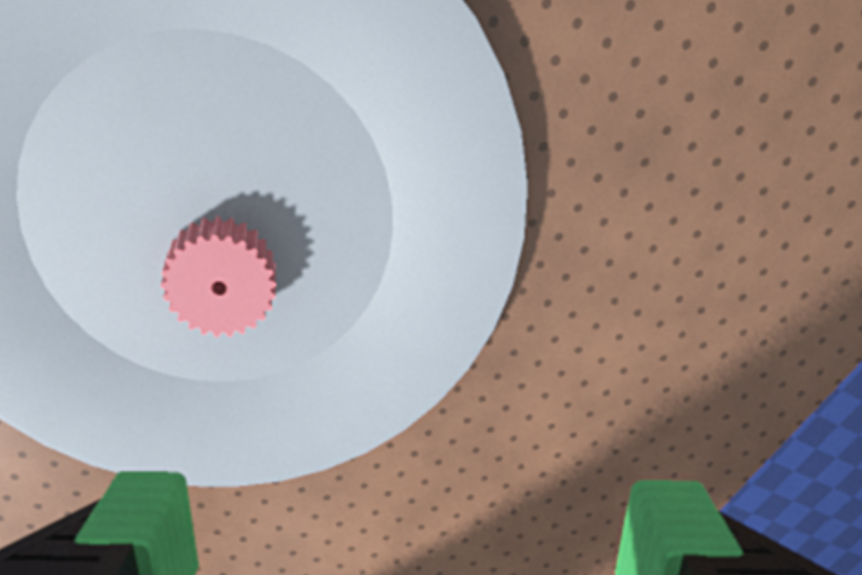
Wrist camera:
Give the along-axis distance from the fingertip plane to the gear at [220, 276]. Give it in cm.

The gear at [220, 276] is 20.0 cm ahead.

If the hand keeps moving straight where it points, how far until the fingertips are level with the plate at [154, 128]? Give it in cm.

It's 21.2 cm.

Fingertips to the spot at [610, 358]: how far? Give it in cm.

approx 29.7 cm

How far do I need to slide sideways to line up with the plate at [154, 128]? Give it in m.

For the plate at [154, 128]: 0.102 m to the left.

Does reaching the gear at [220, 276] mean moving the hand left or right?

I'd say left.

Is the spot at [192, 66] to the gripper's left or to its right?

For the spot at [192, 66], it's left.

